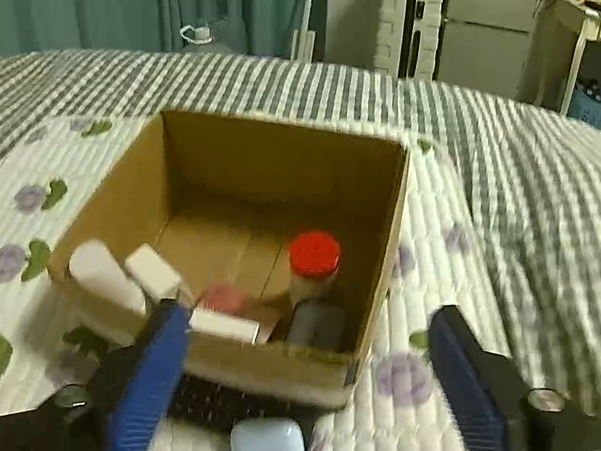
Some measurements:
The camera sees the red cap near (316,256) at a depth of 12.5 inches.
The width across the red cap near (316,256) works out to 1.4 inches.
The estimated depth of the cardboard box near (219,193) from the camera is 17.6 inches.
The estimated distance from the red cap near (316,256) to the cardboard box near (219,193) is 6.6 inches.
